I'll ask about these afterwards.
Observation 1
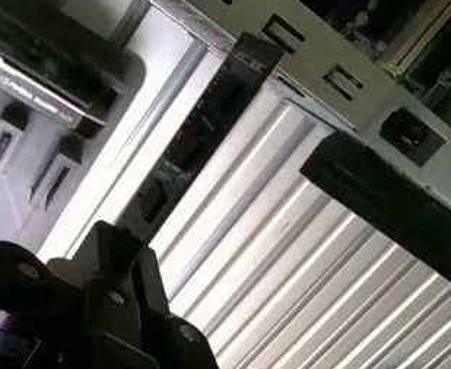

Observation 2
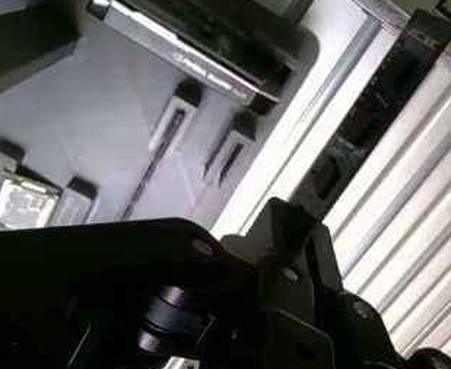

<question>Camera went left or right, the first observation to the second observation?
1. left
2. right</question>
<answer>1. left</answer>
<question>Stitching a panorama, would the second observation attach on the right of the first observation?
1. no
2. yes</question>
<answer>1. no</answer>
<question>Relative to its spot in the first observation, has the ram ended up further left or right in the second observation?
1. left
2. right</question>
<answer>2. right</answer>
